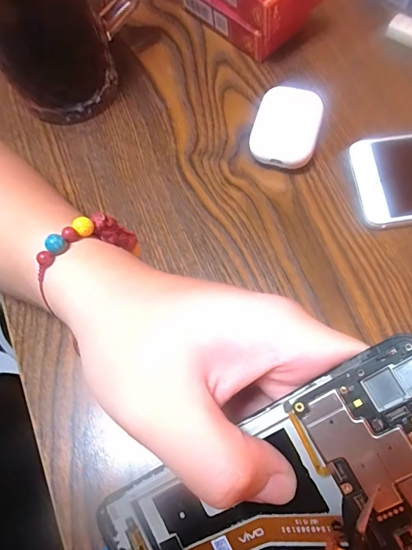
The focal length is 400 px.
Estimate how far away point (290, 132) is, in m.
0.270
